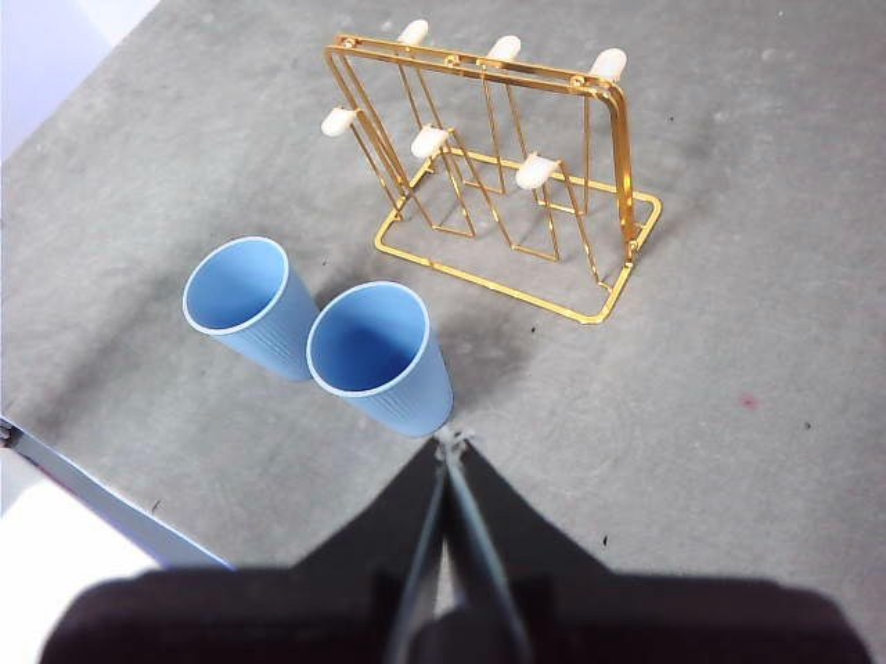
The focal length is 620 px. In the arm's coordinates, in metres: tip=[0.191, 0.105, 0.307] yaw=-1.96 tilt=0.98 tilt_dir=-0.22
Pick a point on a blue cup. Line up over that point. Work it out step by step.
Blue cup: pixel (374, 352)
Going straight down, the gripper lands at: (568, 643)
Offset right in the picture ≈ -0.116 m
Offset up in the picture ≈ 0.185 m
Picture right, in the arm's axes = (cos(yaw), sin(yaw)) = (cos(-1.96), sin(-1.96)) = (-0.379, -0.925)
Picture up, in the arm's axes = (-sin(yaw), cos(yaw)) = (0.925, -0.379)
Move = offset right × picture right + offset up × picture up = -0.116 × (-0.379, -0.925) + 0.185 × (0.925, -0.379) = (0.215, 0.037) m
Goal = tip + move = (0.191, 0.105) + (0.215, 0.037) = (0.406, 0.142) m
Length of the move = √(0.215² + 0.037²) = 0.218 m
Lined up before the move (within 0.02 m)? 0.218 ≥ 0.02, so no
